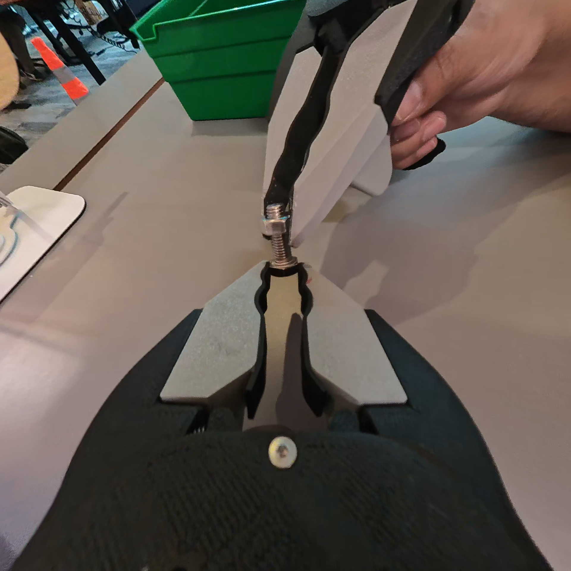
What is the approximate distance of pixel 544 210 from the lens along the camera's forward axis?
18.2 centimetres

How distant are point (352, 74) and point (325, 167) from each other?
0.040m

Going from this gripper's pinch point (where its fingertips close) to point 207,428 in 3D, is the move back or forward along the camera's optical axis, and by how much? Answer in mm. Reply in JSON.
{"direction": "back", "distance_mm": 95}

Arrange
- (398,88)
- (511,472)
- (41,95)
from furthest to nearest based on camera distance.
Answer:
(41,95)
(511,472)
(398,88)

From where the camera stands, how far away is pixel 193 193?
0.275 metres

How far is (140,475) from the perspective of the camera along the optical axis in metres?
0.046

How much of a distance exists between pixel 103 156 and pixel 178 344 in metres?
0.418

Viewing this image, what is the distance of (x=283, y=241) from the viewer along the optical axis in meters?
0.122

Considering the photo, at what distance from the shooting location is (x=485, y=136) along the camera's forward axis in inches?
8.92

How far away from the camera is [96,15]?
386.2cm

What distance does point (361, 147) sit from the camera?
10.0 cm

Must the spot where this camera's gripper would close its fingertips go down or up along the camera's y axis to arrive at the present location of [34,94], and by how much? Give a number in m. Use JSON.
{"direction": "up", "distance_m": 2.425}

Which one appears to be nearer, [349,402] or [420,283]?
[349,402]

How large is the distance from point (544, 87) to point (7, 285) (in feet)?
1.619

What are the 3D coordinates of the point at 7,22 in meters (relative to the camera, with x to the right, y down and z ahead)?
(-2.990, -2.830, 2.574)

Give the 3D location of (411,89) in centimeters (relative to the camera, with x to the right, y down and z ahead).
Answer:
(5.9, -9.1, 11.2)

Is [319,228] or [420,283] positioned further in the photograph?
[319,228]

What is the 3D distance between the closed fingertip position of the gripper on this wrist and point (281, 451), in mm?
112

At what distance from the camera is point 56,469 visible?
0.164m

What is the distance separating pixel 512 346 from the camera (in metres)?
0.146

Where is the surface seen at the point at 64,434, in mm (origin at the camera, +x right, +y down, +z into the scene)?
(-161, 109, 175)

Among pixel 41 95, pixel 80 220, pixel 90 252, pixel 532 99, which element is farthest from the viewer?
pixel 41 95

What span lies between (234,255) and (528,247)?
22.6 centimetres

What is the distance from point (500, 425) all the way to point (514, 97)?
206mm

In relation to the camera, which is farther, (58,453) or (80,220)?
(80,220)

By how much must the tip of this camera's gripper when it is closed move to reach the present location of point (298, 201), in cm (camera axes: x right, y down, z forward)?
(0.6, -2.4, -4.3)

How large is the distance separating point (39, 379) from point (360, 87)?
0.303 m
